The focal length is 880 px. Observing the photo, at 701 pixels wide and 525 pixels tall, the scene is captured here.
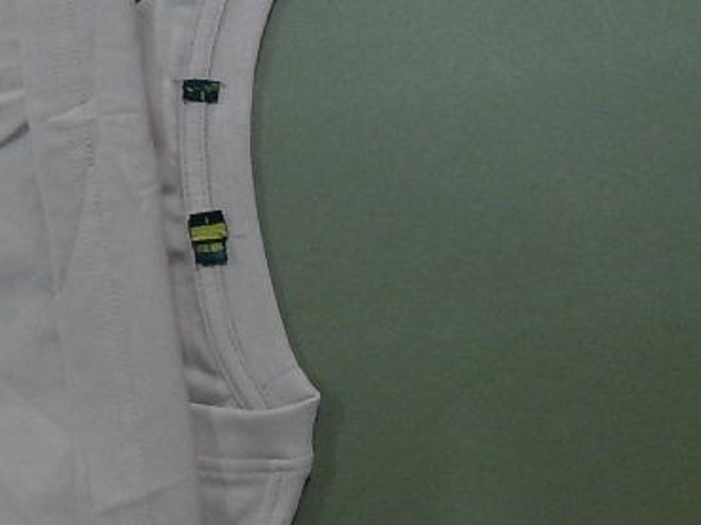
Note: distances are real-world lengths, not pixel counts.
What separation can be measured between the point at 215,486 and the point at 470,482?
0.082 meters

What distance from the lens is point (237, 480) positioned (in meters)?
0.285

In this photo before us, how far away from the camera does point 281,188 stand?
0.963 feet

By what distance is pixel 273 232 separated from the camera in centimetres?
29.3

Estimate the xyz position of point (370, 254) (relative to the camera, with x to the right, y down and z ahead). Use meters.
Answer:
(0.007, -0.003, 0.290)

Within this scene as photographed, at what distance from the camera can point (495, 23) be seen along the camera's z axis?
11.57 inches

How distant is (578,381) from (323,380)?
0.270 feet

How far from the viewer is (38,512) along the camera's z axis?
0.943ft

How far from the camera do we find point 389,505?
0.283m

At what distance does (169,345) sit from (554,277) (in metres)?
0.128

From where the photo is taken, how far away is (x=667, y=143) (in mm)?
288

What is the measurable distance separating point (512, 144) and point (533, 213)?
0.078ft

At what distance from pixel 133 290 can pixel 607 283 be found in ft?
0.508

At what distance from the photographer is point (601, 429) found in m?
0.282

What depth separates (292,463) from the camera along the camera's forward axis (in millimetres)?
284

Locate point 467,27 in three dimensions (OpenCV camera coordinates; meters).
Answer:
(0.039, -0.079, 0.294)

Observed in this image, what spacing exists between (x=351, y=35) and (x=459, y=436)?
0.138 metres

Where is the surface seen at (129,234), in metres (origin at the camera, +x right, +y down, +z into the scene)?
(-0.073, -0.009, 0.290)
